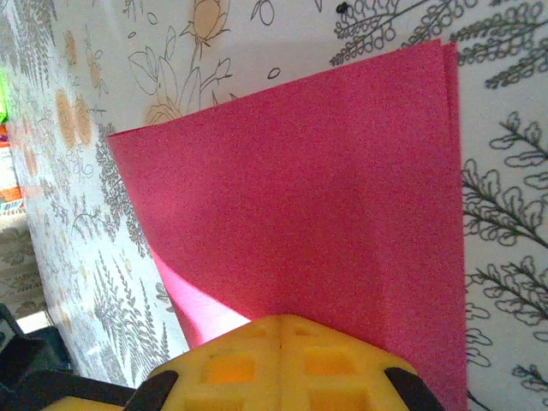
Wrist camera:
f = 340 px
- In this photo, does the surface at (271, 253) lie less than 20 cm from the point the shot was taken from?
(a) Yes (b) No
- a
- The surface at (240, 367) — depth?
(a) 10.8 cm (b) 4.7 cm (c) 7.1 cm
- c
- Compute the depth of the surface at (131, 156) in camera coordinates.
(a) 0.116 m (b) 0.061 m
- a
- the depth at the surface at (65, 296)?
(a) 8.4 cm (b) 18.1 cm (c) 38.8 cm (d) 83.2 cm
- c
